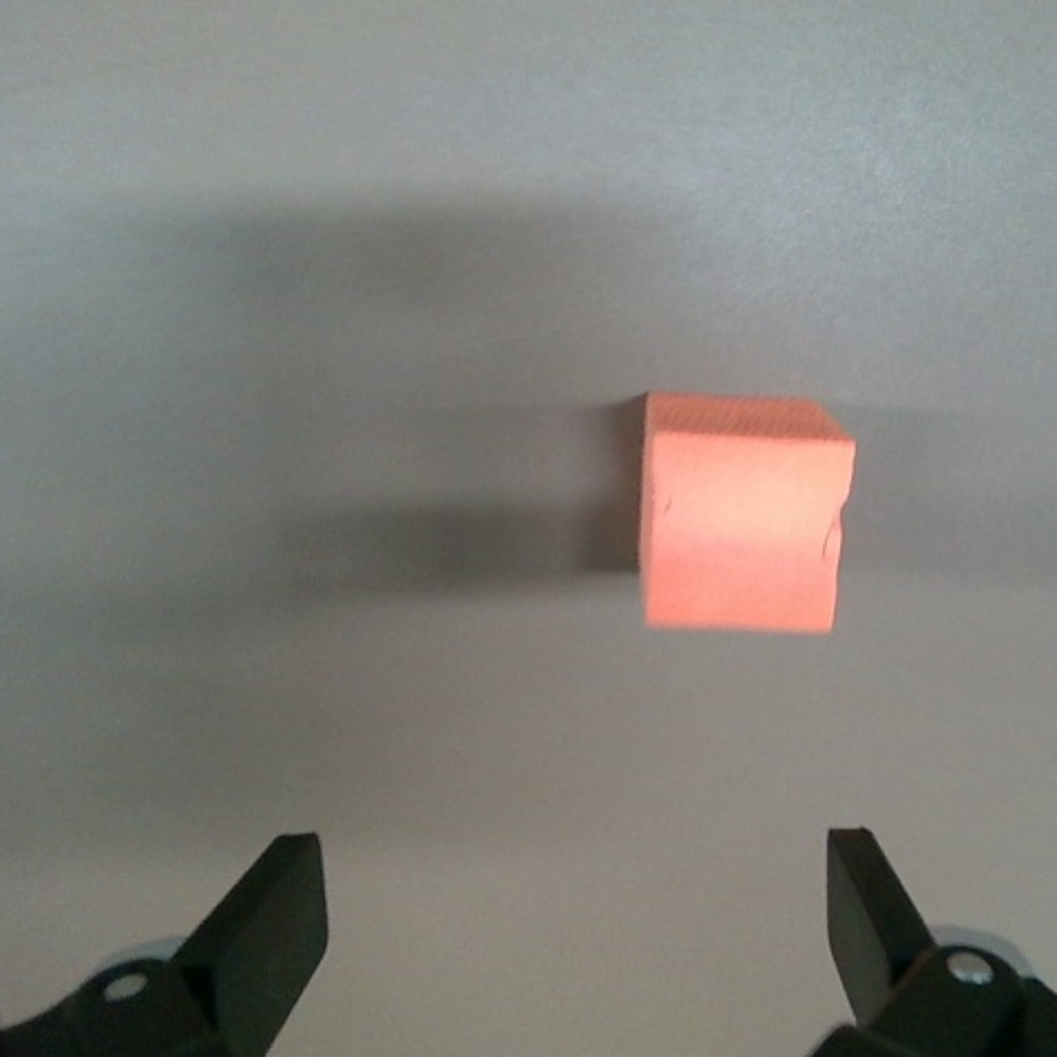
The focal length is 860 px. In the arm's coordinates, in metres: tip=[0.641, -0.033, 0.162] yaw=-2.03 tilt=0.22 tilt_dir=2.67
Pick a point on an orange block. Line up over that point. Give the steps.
Orange block: pixel (739, 516)
Where the gripper would land: (600, 542)
Error right in the picture: about 0.044 m
Error up in the picture: about 0.032 m
Picture right, in the arm's axes = (cos(yaw), sin(yaw)) = (cos(-2.03), sin(-2.03)) = (-0.443, -0.896)
Picture up, in the arm's axes = (-sin(yaw), cos(yaw)) = (0.896, -0.443)
Move = error right * picture right + error up * picture up = 0.044 * (-0.443, -0.896) + 0.032 * (0.896, -0.443) = (0.009, -0.054) m
Goal = tip + move = (0.641, -0.033) + (0.009, -0.054) = (0.650, -0.087) m
Length of the move = sqrt(0.009^2 + (-0.054)^2) = 0.055 m
Lined up before moving (within 0.02 m)? 0.055 >= 0.02, so no
